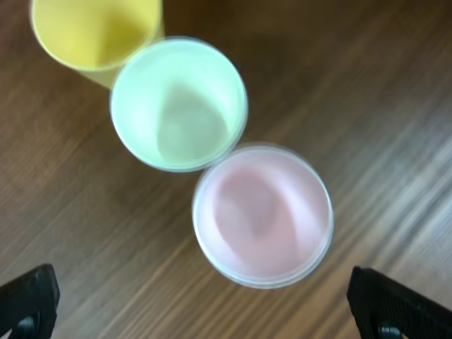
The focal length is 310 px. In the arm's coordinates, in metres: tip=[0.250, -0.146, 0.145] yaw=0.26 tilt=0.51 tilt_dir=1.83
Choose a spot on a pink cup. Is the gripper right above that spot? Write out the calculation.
Pink cup: pixel (263, 216)
Where the gripper would land: (211, 239)
Offset right in the picture ≈ 0.041 m
Offset up in the picture ≈ 0.009 m
Picture right, in the arm's axes = (cos(yaw), sin(yaw)) = (cos(0.26), sin(0.26)) = (0.966, 0.257)
Picture up, in the arm's axes = (-sin(yaw), cos(yaw)) = (-0.257, 0.966)
Move = offset right * picture right + offset up * picture up = 0.041 * (0.966, 0.257) + 0.009 * (-0.257, 0.966) = (0.037, 0.019) m
Target = tip + move = (0.250, -0.146) + (0.037, 0.019) = (0.287, -0.127) m
Distance to move = sqrt(0.037^2 + 0.019^2) = 0.042 m
Lined up (within 0.02 m)? 0.042 >= 0.02, so no
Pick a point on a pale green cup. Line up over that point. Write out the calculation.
Pale green cup: pixel (179, 104)
Where the gripper would land: (211, 239)
Offset right in the picture ≈ -0.028 m
Offset up in the picture ≈ 0.101 m
Picture right, in the arm's axes = (cos(yaw), sin(yaw)) = (cos(0.26), sin(0.26)) = (0.966, 0.257)
Picture up, in the arm's axes = (-sin(yaw), cos(yaw)) = (-0.257, 0.966)
Move = offset right * picture right + offset up * picture up = -0.028 * (0.966, 0.257) + 0.101 * (-0.257, 0.966) = (-0.053, 0.090) m
Target = tip + move = (0.250, -0.146) + (-0.053, 0.090) = (0.197, -0.056) m
Distance to move = sqrt((-0.053)^2 + 0.090^2) = 0.104 m
Lined up to begin with (within 0.02 m)? 0.104 >= 0.02, so no
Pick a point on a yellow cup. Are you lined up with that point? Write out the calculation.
Yellow cup: pixel (96, 27)
Where the gripper would land: (211, 239)
Offset right in the picture ≈ -0.091 m
Offset up in the picture ≈ 0.156 m
Picture right, in the arm's axes = (cos(yaw), sin(yaw)) = (cos(0.26), sin(0.26)) = (0.966, 0.257)
Picture up, in the arm's axes = (-sin(yaw), cos(yaw)) = (-0.257, 0.966)
Move = offset right * picture right + offset up * picture up = -0.091 * (0.966, 0.257) + 0.156 * (-0.257, 0.966) = (-0.128, 0.127) m
Target = tip + move = (0.250, -0.146) + (-0.128, 0.127) = (0.122, -0.019) m
Distance to move = sqrt((-0.128)^2 + 0.127^2) = 0.180 m
Lined up (within 0.02 m)? 0.180 >= 0.02, so no
